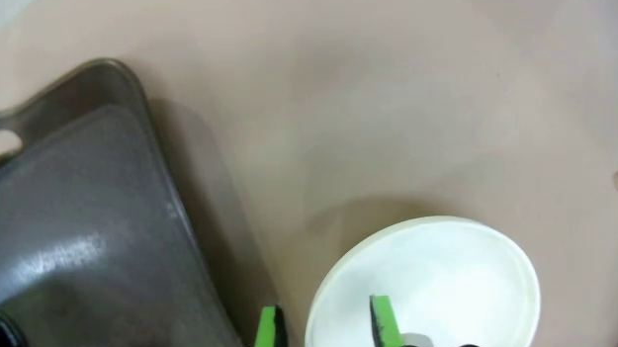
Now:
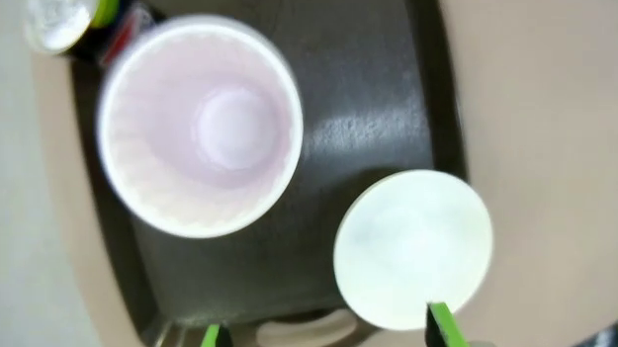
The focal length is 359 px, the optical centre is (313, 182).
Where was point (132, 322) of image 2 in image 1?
out of view
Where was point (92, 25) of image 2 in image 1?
out of view
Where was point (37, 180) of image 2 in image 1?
out of view
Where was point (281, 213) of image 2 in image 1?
out of view
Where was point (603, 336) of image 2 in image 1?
out of view
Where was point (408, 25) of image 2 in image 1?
[222, 327]
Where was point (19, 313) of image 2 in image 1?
out of view
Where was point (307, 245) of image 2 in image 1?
out of view
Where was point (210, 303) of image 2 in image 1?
out of view
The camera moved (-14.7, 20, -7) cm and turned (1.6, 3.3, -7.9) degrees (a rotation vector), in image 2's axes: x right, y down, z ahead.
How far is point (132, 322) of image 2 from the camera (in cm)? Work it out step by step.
Match in image 1: out of view, so can't triangulate
Depth by eye ≈ 25.6 cm
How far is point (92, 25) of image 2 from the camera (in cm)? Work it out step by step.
Match in image 1: out of view, so can't triangulate
Depth by eye ≈ 13.9 cm
